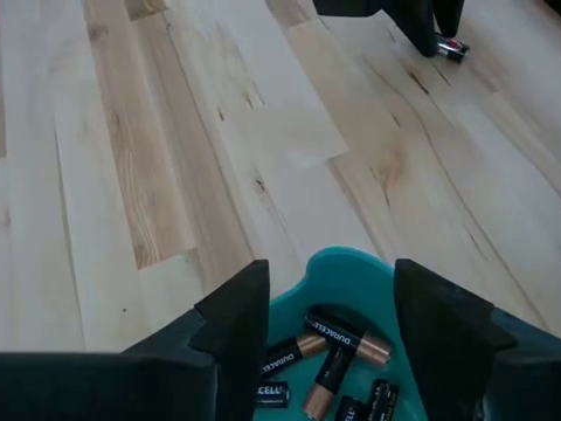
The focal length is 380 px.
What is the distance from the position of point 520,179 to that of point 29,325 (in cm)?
35.1

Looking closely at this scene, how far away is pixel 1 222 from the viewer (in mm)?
296

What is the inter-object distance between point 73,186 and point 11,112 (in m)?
0.115

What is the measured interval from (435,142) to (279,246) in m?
0.141

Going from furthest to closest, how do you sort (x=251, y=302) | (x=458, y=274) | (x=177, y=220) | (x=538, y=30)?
(x=538, y=30) > (x=177, y=220) > (x=458, y=274) > (x=251, y=302)

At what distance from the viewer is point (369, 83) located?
12.28 inches

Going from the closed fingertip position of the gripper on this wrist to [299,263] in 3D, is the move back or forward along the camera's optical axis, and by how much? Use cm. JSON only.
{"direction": "forward", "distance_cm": 14.3}

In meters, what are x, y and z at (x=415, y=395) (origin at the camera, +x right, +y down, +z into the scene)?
(0.075, 0.103, 0.205)

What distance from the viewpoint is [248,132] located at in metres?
0.305

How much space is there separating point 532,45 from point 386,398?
0.307 m

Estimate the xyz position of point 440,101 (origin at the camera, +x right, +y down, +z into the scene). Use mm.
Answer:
(127, -87, 296)

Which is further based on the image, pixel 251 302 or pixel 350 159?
pixel 350 159

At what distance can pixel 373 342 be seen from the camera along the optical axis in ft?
0.684

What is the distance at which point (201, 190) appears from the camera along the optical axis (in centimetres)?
28.7

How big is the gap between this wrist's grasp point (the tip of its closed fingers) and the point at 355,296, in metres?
0.099

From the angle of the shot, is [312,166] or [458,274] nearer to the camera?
[458,274]

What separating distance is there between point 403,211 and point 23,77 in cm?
37.0

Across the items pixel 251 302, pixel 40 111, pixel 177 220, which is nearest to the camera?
pixel 251 302

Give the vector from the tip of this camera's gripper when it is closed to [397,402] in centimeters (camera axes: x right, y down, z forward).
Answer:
(5.1, 8.8, 9.7)

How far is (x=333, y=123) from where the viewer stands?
0.979 feet

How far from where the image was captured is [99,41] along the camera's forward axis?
37.7cm

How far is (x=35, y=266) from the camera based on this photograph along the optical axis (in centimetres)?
27.6

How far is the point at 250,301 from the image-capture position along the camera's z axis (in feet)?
0.261

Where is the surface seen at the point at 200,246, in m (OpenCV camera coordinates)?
(-0.056, 0.025, 0.266)

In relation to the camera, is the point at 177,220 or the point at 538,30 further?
the point at 538,30

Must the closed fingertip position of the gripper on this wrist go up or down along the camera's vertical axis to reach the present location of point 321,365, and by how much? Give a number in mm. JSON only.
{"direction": "down", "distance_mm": 72}

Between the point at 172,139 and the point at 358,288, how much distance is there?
0.657 ft
